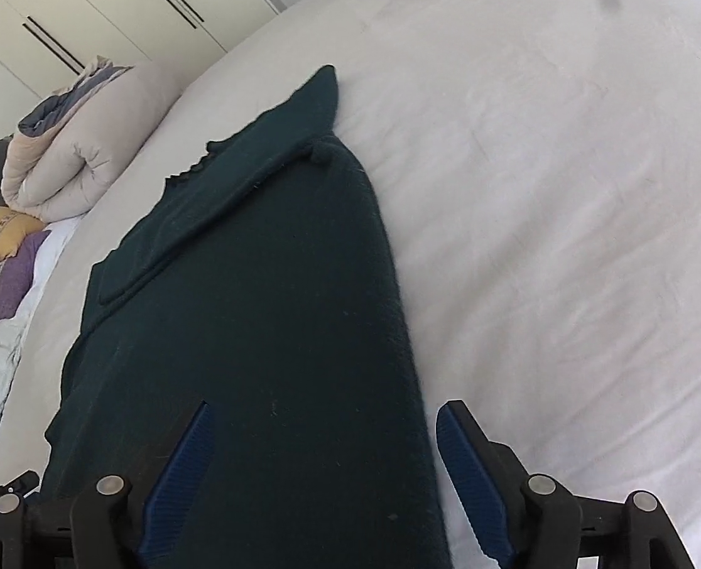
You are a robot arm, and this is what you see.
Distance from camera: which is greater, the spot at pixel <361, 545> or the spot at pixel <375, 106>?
The spot at pixel <375, 106> is the farther one.

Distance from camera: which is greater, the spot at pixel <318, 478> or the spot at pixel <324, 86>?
The spot at pixel <324, 86> is the farther one.

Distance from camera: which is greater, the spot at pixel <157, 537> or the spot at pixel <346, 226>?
The spot at pixel <346, 226> is the farther one.

